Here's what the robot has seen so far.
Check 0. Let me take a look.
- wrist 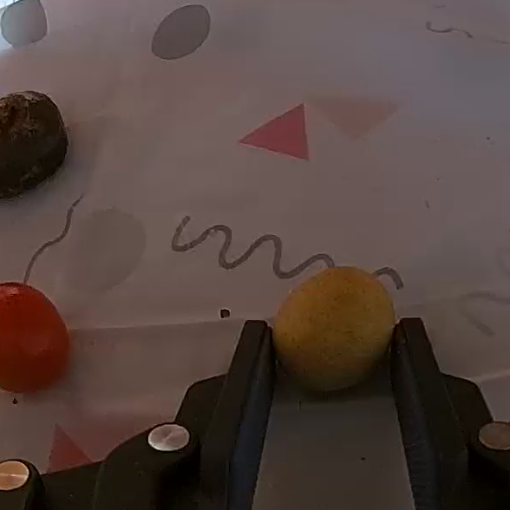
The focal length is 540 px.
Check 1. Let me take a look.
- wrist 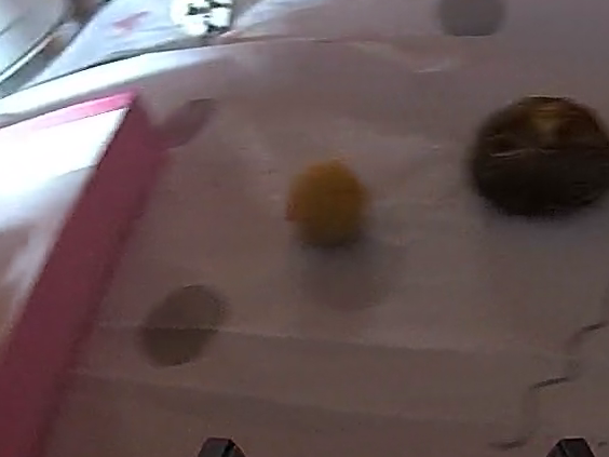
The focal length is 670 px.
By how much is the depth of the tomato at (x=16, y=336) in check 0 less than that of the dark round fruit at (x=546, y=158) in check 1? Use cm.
8.6 cm

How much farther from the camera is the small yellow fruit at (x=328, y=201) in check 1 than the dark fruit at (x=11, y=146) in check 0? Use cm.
4.1 cm

